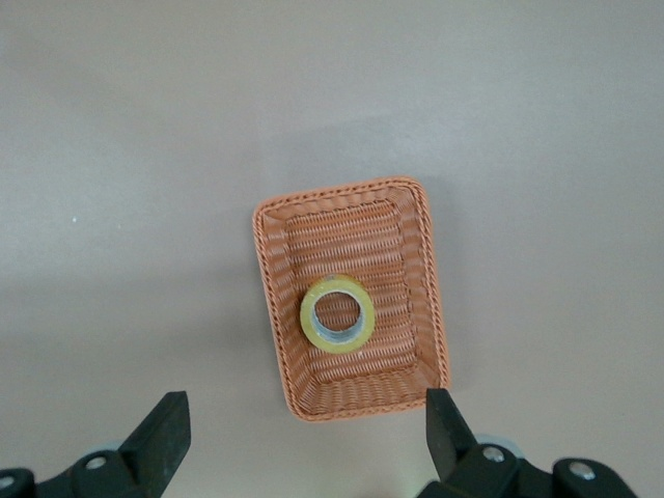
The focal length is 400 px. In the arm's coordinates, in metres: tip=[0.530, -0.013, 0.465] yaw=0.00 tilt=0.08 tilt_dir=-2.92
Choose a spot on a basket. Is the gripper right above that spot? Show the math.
Basket: at (365, 230)
Going straight down, the gripper lands at: (346, 252)
Offset right in the image ~ 0.029 m
Offset up in the image ~ 0.031 m
Image right, in the arm's axes = (cos(yaw), sin(yaw)) = (cos(0.00), sin(0.00)) = (1.000, 0.000)
Image up, in the arm's axes = (-sin(yaw), cos(yaw)) = (0.000, 1.000)
Move = offset right * image right + offset up * image up = 0.029 * (1.000, 0.000) + 0.031 * (0.000, 1.000) = (0.029, 0.031) m
New position = tip + move = (0.530, -0.013) + (0.029, 0.031) = (0.559, 0.018) m
Distance to move = sqrt(0.029**2 + 0.031**2) = 0.042 m
Lined up (within 0.02 m)? 0.042 >= 0.02, so no
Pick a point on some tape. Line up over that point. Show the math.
Tape: at (333, 341)
Going straight down, the gripper lands at: (346, 252)
Offset right in the image ~ -0.018 m
Offset up in the image ~ -0.124 m
Image right, in the arm's axes = (cos(yaw), sin(yaw)) = (cos(0.00), sin(0.00)) = (1.000, 0.000)
Image up, in the arm's axes = (-sin(yaw), cos(yaw)) = (0.000, 1.000)
Move = offset right * image right + offset up * image up = -0.018 * (1.000, 0.000) + (-0.124) * (0.000, 1.000) = (-0.018, -0.124) m
New position = tip + move = (0.530, -0.013) + (-0.018, -0.124) = (0.512, -0.137) m
Distance to move = sqrt((-0.018)**2 + (-0.124)**2) = 0.125 m
Already lined up (within 0.02 m)? 0.125 >= 0.02, so no
